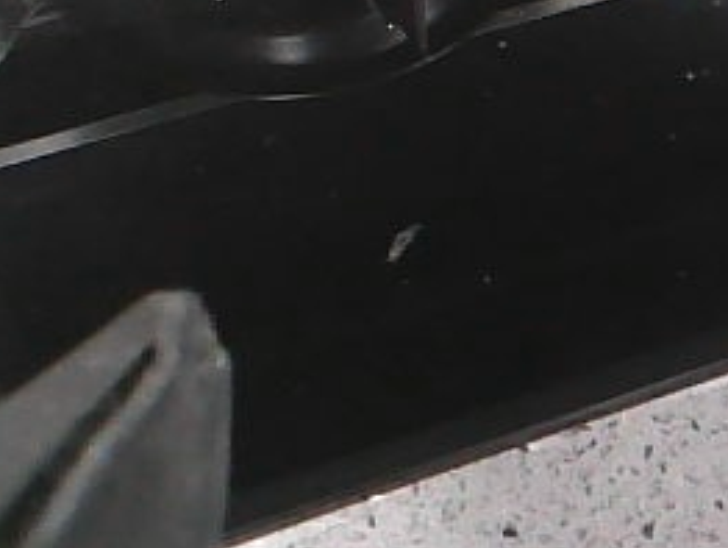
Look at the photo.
* **depth at point column 307, row 304:** 27.5 centimetres
* **which farther point column 87, row 57 or point column 518, row 485:** Point column 87, row 57
* **Euclidean distance point column 518, row 485 to point column 81, row 204:** 10.8 centimetres
* **distance from point column 357, row 173 to point column 87, row 57:** 7.0 centimetres
